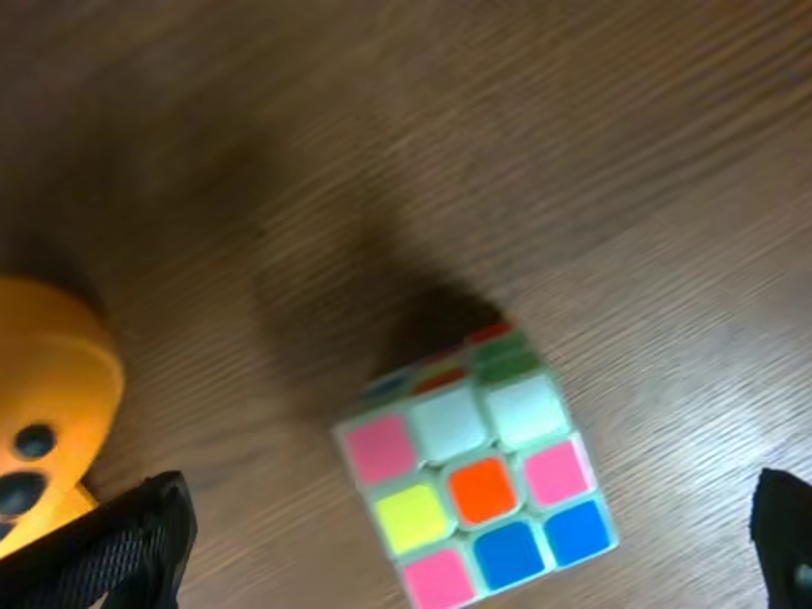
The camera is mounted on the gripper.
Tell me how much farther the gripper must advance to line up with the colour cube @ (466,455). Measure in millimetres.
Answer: Around 34 millimetres.
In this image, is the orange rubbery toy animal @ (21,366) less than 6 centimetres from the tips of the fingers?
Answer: No.
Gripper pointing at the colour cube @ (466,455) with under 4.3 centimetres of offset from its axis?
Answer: Yes.
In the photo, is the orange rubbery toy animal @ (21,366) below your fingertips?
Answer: No.
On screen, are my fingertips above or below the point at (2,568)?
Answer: Above.
